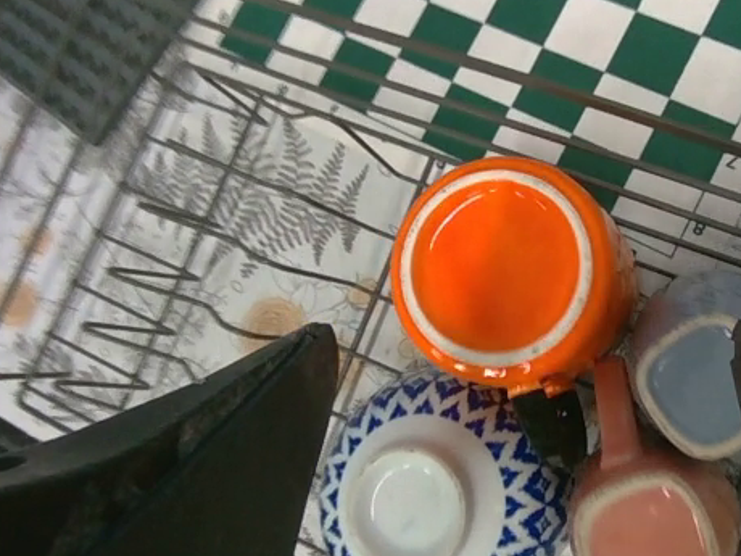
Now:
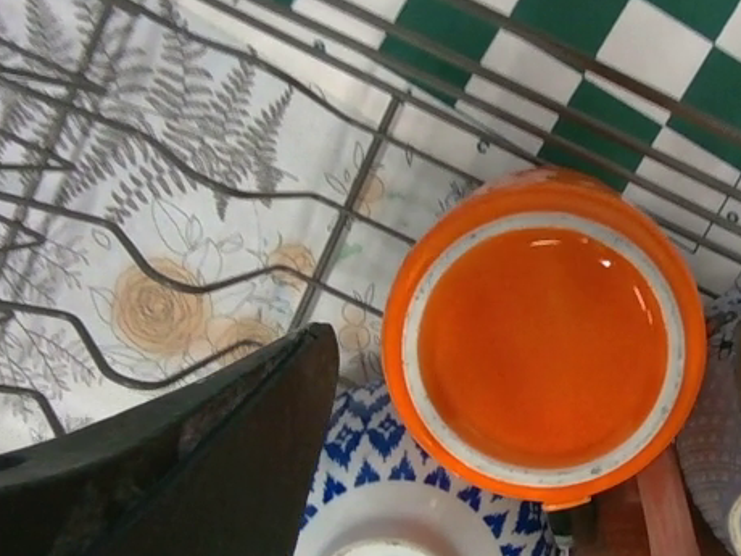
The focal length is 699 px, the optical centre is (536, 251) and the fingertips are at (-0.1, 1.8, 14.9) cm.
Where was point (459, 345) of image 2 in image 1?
[439, 273]
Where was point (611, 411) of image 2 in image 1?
[545, 308]
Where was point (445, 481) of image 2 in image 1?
[455, 412]
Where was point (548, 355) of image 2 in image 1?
[499, 272]
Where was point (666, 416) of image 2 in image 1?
[582, 305]
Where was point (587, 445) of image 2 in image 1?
[528, 333]
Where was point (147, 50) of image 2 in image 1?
[274, 154]
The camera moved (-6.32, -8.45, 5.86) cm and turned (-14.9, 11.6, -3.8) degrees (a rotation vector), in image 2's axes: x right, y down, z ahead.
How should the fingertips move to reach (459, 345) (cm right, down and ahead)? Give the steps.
In image 1: (439, 273)
Lens distortion: small
Without the rotation = (439, 273) rotated by (14.9, -11.6, 3.8) degrees = (288, 72)
Disparity in y = 72 - 345 = -273 px
Pixels from centre = 72 - 251 = -179 px
Depth = (focal length * move down - pixels from centre * move ahead) / disparity = (699 * (-8.45) - (-179) * 5.86) / (-273) = (-5906.55 - (-1048.94)) / (-273) = -4857.61 / (-273) = 17.8 cm
Right of the camera = (x - centre x) * depth / focal length = (459 - 536) * 17.8 / 699 = -2.0 cm
Down from the camera = (y - centre y) * depth / focal length = (345 - 251) * 17.8 / 699 = 2.4 cm
Offset = (right, down, depth) - fingertips = (-2.0, 2.4, 17.8) - (-0.1, 1.8, 14.9) = (-1.9, 0.6, 2.9) cm
Would the fingertips close on that exact spot? no
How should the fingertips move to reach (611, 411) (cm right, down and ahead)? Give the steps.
In image 1: (545, 308)
Lens distortion: small
Without the rotation = (545, 308) rotated by (14.9, -11.6, 3.8) degrees = (403, 119)
Disparity in y = 119 - 411 = -292 px
Pixels from centre = 119 - 251 = -132 px
Depth = (focal length * move down - pixels from centre * move ahead) / disparity = (699 * (-8.45) - (-132) * 5.86) / (-292) = (-5906.55 - (-773.52)) / (-292) = -5133.03 / (-292) = 17.6 cm
Right of the camera = (x - centre x) * depth / focal length = (611 - 536) * 17.6 / 699 = 1.9 cm
Down from the camera = (y - centre y) * depth / focal length = (411 - 251) * 17.6 / 699 = 4.0 cm
Offset = (right, down, depth) - fingertips = (1.9, 4.0, 17.6) - (-0.1, 1.8, 14.9) = (2.0, 2.2, 2.7) cm
Would the fingertips close on that exact spot? no
